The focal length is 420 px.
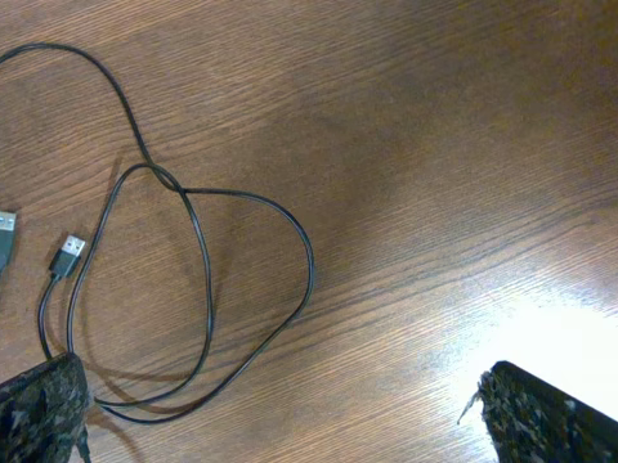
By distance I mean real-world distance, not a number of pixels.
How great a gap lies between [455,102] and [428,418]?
9.89 inches

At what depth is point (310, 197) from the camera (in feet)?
1.066

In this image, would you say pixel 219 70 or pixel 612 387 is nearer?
pixel 219 70

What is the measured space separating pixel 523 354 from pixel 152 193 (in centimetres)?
31.7

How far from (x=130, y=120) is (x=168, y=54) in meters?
0.059

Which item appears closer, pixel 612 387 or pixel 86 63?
pixel 86 63

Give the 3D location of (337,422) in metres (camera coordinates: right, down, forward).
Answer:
(0.022, 0.147, 0.321)

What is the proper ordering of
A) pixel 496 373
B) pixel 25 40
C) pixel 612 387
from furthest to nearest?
pixel 612 387, pixel 25 40, pixel 496 373

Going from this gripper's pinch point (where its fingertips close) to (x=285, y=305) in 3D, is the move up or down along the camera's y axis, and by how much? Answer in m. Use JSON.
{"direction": "down", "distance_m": 0.023}

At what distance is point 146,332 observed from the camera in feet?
1.015

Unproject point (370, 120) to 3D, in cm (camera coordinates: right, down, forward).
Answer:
(4.8, -8.8, 33.1)

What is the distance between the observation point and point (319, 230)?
0.325 meters

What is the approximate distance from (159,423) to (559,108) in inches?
15.84

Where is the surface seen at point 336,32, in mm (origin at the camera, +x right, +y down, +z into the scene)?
(22, -158, 331)

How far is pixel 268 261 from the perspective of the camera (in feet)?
1.050

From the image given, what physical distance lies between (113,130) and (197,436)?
0.790ft

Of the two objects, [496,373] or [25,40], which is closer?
[496,373]

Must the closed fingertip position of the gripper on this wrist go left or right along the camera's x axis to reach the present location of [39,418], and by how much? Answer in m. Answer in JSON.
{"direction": "left", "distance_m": 0.046}

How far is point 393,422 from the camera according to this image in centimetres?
32.5

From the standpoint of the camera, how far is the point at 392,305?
32.8 centimetres

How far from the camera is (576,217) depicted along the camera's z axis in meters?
0.344

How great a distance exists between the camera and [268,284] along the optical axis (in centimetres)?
31.9

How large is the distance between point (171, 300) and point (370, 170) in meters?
0.182

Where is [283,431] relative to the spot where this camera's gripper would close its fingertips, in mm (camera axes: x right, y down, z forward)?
(-15, 119, 222)

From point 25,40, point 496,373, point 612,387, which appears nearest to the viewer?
point 496,373

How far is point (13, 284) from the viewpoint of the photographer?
302 millimetres

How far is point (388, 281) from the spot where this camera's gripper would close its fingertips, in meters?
0.242
